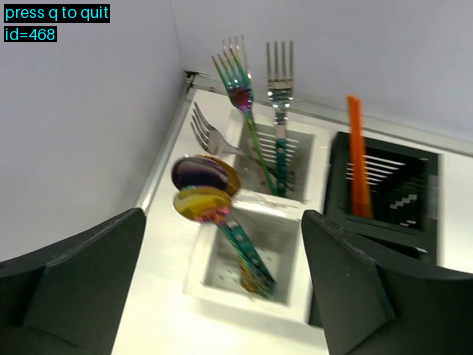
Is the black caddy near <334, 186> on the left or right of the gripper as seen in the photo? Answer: right
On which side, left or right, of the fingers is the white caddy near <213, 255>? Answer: left
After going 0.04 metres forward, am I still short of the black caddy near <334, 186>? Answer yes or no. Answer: yes
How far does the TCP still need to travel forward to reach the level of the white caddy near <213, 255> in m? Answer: 0.033
